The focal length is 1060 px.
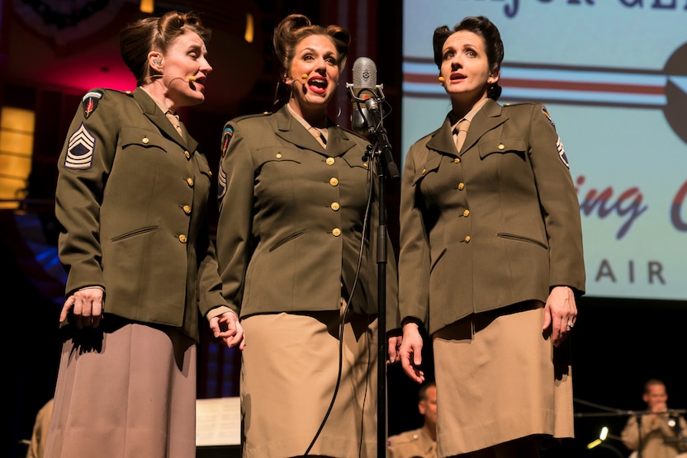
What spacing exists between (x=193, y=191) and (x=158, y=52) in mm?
434

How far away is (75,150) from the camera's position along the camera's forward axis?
2672 mm

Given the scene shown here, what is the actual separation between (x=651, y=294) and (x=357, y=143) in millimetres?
3738

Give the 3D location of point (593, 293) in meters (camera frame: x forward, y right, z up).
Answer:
(6.35, 1.51, -0.39)

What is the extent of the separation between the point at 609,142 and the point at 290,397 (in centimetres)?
421

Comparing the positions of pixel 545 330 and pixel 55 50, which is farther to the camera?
pixel 55 50

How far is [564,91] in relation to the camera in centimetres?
641

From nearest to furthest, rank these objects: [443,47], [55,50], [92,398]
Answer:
[92,398]
[443,47]
[55,50]

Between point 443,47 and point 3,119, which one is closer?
point 443,47

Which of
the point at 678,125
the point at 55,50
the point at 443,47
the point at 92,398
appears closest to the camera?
the point at 92,398

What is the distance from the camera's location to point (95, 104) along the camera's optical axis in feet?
9.05

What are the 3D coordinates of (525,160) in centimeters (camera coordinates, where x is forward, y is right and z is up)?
(273, 47, 18)

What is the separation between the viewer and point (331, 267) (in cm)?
281

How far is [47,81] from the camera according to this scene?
8048 mm

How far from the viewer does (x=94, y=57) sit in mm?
7811

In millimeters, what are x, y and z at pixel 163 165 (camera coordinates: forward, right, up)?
(2735, -463, 164)

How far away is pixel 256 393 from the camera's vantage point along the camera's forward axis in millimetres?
2726

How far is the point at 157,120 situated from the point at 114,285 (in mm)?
489

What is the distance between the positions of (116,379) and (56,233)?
569cm

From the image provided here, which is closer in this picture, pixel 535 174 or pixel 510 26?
pixel 535 174

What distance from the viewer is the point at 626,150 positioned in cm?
638

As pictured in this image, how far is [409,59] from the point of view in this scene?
20.9 feet

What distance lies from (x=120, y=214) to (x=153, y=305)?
249 millimetres
